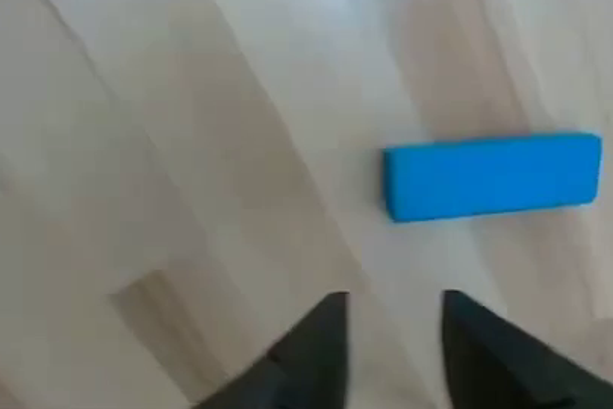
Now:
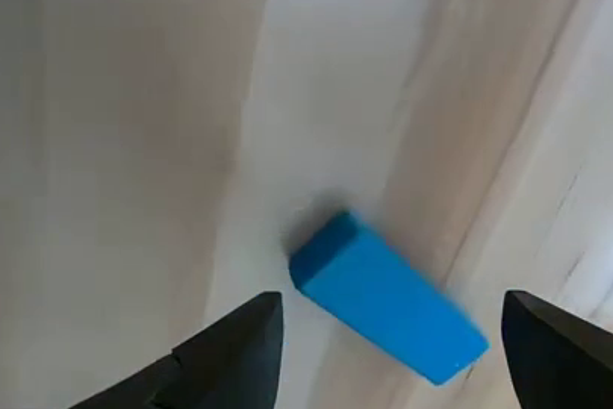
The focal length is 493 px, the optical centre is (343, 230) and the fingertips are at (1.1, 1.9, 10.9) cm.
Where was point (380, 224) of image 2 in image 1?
[433, 134]
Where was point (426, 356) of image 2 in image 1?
[553, 190]
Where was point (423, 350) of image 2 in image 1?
[545, 188]
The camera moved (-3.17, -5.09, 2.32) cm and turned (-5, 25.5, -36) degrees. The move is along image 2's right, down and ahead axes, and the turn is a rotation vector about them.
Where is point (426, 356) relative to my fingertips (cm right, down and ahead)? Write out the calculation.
Match in image 1: (553, 190)
Lens distortion: small
Corrected for the turn = (553, 190) rotated by (5, -25.5, 36) degrees = (333, 210)
Disparity in y = 210 - 356 = -146 px
Pixels from centre = 210 - 230 = -20 px
Depth = (focal length × move down - pixels from centre × move ahead) / disparity = (493 × (-5.09) - (-20) × 2.32) / (-146) = (-2509.37 - (-46.4)) / (-146) = -2462.97 / (-146) = 16.9 cm
Right of the camera = (x - centre x) × depth / focal length = (426 - 343) × 16.9 / 493 = 2.8 cm
Down from the camera = (y - centre y) × depth / focal length = (356 - 230) × 16.9 / 493 = 4.3 cm
Offset = (right, down, depth) - fingertips = (2.8, 4.3, 16.9) - (1.1, 1.9, 10.9) = (1.7, 2.4, 6.0) cm
Between the fingers? no
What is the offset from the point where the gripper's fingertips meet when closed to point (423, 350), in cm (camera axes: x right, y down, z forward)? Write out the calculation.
Match in image 1: (545, 188)
Lens distortion: small
Corrected for the turn = (545, 188) rotated by (5, -25.5, 36) degrees = (329, 205)
Disparity in y = 205 - 350 = -145 px
Pixels from centre = 205 - 230 = -25 px
Depth = (focal length × move down - pixels from centre × move ahead) / disparity = (493 × (-5.09) - (-25) × 2.32) / (-145) = (-2509.37 - (-58)) / (-145) = -2451.37 / (-145) = 16.9 cm
Right of the camera = (x - centre x) × depth / focal length = (423 - 343) × 16.9 / 493 = 2.7 cm
Down from the camera = (y - centre y) × depth / focal length = (350 - 230) × 16.9 / 493 = 4.1 cm
Offset = (right, down, depth) - fingertips = (2.7, 4.1, 16.9) - (1.1, 1.9, 10.9) = (1.6, 2.2, 6.0) cm
Between the fingers? no
